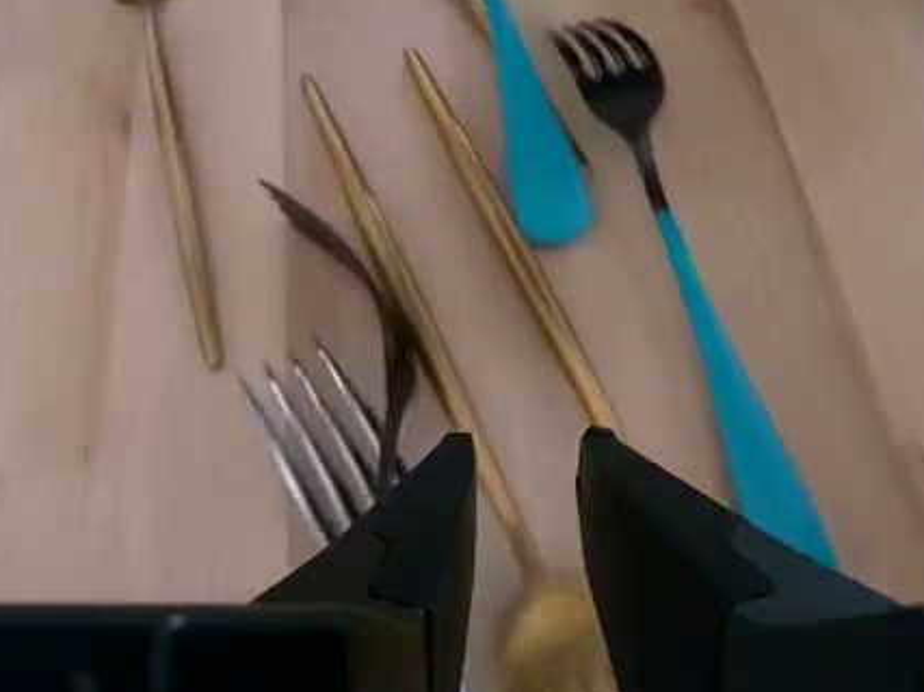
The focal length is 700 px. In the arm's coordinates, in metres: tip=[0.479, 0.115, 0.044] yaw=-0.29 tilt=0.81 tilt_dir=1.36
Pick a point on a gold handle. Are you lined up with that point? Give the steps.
Gold handle: at (401, 273)
Spot straight below the gripper: (533, 520)
Offset right in the image: about -0.031 m
Offset up in the image: about 0.062 m
Image right, in the arm's axes = (cos(yaw), sin(yaw)) = (cos(-0.29), sin(-0.29)) = (0.958, -0.286)
Image up, in the arm's axes = (-sin(yaw), cos(yaw)) = (0.286, 0.958)
Move = offset right * image right + offset up * image up = -0.031 * (0.958, -0.286) + 0.062 * (0.286, 0.958) = (-0.012, 0.068) m
New position = tip + move = (0.479, 0.115) + (-0.012, 0.068) = (0.467, 0.183) m
Length of the move = sqrt((-0.012)^2 + 0.068^2) = 0.069 m
Lined up (within 0.02 m)? 0.069 >= 0.02, so no
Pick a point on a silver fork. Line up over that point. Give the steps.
Silver fork: at (310, 440)
Spot straight below the gripper: (533, 520)
Offset right in the image: about -0.052 m
Offset up in the image: about 0.019 m
Image right, in the arm's axes = (cos(yaw), sin(yaw)) = (cos(-0.29), sin(-0.29)) = (0.958, -0.286)
Image up, in the arm's axes = (-sin(yaw), cos(yaw)) = (0.286, 0.958)
Move = offset right * image right + offset up * image up = -0.052 * (0.958, -0.286) + 0.019 * (0.286, 0.958) = (-0.044, 0.033) m
New position = tip + move = (0.479, 0.115) + (-0.044, 0.033) = (0.435, 0.148) m
Length of the move = sqrt((-0.044)^2 + 0.033^2) = 0.055 m
Lined up before the move (within 0.02 m)? 0.055 >= 0.02, so no
